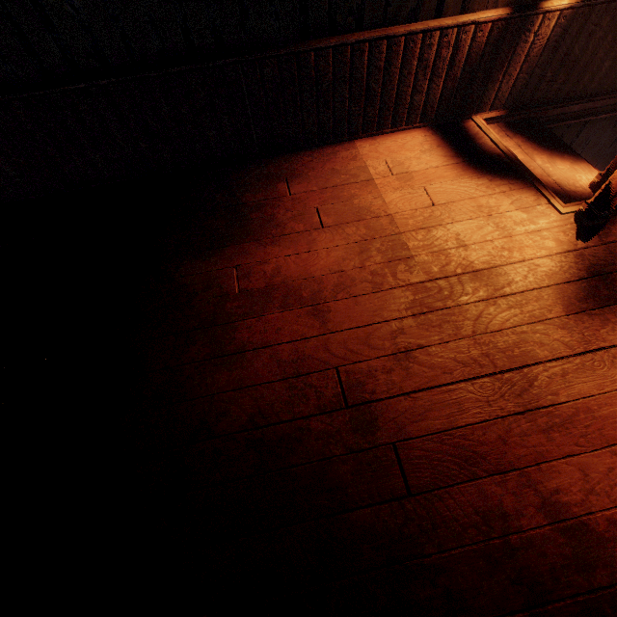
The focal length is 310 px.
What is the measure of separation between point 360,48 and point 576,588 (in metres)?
3.68

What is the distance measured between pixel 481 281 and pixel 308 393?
58.0 inches

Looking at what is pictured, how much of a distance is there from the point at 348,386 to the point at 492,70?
329 centimetres

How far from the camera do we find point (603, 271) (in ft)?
7.18

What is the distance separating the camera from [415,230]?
2504 mm

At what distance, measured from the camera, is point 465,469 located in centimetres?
161

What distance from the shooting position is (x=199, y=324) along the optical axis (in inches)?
85.6

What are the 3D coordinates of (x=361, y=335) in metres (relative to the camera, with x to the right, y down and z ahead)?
(0.35, 0.18, 2.05)

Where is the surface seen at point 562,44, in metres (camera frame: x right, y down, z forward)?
(2.36, -2.45, 2.87)

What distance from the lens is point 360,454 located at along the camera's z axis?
168 cm

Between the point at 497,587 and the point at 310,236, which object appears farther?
the point at 310,236

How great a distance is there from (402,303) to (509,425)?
36.9 inches

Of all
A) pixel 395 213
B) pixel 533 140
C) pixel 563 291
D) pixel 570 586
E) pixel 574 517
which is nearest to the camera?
pixel 570 586

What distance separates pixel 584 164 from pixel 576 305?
5.83 feet

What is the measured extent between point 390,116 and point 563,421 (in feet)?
9.74

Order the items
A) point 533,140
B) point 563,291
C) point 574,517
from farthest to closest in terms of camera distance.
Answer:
point 533,140, point 563,291, point 574,517

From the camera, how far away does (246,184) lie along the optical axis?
2.95 metres

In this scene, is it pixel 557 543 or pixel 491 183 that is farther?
pixel 491 183

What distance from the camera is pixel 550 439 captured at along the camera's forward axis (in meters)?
1.66

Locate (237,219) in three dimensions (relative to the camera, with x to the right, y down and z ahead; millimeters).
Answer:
(-622, -783, 2709)

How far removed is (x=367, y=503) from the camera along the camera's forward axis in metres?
1.56

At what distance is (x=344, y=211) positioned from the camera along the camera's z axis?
267cm

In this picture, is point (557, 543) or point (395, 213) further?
point (395, 213)
